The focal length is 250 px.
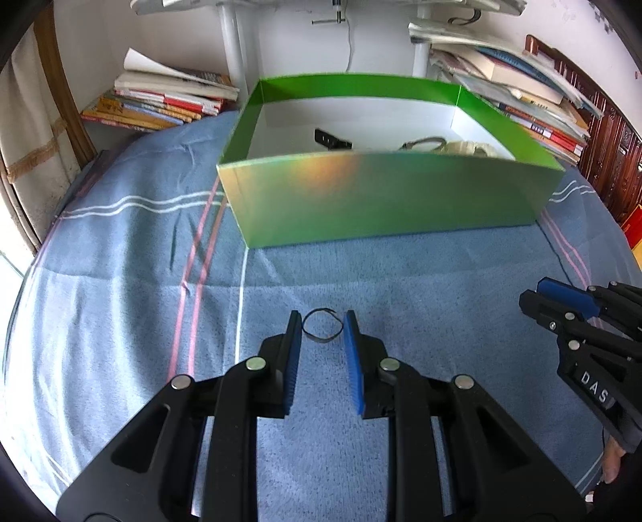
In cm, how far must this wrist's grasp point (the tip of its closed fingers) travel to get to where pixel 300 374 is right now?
3.3

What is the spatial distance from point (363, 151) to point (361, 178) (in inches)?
0.66

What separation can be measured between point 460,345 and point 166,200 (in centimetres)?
28.5

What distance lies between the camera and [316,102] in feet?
0.861

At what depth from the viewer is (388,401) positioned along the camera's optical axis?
2.59 inches

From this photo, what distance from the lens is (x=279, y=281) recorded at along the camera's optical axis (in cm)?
15.9

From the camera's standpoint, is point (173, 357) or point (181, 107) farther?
point (181, 107)

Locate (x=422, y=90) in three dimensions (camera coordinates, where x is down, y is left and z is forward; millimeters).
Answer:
(-215, -133, 251)

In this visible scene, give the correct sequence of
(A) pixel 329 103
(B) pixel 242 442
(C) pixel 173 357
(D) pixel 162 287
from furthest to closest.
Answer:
(A) pixel 329 103 → (D) pixel 162 287 → (C) pixel 173 357 → (B) pixel 242 442

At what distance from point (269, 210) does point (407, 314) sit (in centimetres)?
10.5

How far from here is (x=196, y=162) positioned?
25.3cm

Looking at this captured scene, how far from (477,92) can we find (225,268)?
358 millimetres

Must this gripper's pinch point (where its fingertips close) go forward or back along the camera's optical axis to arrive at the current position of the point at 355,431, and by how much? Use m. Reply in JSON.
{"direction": "back", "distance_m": 0.026}

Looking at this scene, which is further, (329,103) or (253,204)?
(329,103)

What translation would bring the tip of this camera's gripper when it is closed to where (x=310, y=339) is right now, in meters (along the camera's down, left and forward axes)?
(0.013, 0.006, 0.005)

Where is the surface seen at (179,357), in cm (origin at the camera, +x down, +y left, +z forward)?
(6.4, 8.9, 12.7)

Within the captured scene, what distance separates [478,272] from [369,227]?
9.0 centimetres

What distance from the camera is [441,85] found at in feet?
0.794

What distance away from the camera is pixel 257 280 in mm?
160

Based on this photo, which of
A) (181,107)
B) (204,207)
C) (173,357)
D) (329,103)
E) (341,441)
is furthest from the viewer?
(181,107)

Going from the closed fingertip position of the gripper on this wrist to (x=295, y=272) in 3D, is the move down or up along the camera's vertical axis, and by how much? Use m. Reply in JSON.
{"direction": "up", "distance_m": 0.023}

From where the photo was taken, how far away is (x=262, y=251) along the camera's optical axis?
0.173m

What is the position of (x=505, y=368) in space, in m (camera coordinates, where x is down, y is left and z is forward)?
(0.073, -0.119, 0.113)

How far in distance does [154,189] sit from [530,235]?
1.321 ft

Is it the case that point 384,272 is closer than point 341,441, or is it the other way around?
point 341,441

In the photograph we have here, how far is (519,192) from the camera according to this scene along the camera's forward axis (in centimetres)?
14.5

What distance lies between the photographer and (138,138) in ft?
1.082
